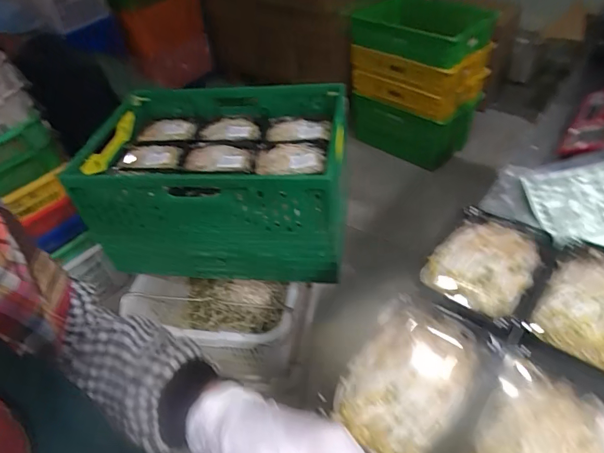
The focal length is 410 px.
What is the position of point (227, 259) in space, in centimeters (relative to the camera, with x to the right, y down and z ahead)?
(-18.4, 8.1, 102.6)

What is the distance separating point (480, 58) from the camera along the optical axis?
79.10 inches

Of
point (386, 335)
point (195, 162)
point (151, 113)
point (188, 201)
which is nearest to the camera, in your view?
point (386, 335)

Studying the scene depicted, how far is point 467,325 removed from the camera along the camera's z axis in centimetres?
45.0

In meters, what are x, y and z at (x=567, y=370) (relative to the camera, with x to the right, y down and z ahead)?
(0.260, 0.141, 0.405)

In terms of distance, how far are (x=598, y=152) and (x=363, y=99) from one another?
160.5cm

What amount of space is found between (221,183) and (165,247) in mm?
274

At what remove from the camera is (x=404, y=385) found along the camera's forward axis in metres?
0.399

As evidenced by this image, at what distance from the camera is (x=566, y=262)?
507 millimetres

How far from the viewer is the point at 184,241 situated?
3.292 feet

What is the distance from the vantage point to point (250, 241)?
97.5 centimetres

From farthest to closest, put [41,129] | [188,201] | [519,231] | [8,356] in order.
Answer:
[41,129] > [188,201] > [519,231] > [8,356]

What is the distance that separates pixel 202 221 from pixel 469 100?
1.495 m

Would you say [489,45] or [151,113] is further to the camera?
[489,45]

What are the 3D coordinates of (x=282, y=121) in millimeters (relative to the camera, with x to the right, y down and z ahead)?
(-52, -289, 1135)

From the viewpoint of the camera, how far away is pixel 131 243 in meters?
1.055

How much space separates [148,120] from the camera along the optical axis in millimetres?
1254

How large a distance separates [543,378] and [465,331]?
80 mm

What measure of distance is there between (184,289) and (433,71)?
149.6 centimetres

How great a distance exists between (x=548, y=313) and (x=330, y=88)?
2.644 ft

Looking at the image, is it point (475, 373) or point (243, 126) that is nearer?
point (475, 373)

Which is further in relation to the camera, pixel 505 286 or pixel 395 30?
pixel 395 30

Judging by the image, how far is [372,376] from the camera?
411 mm
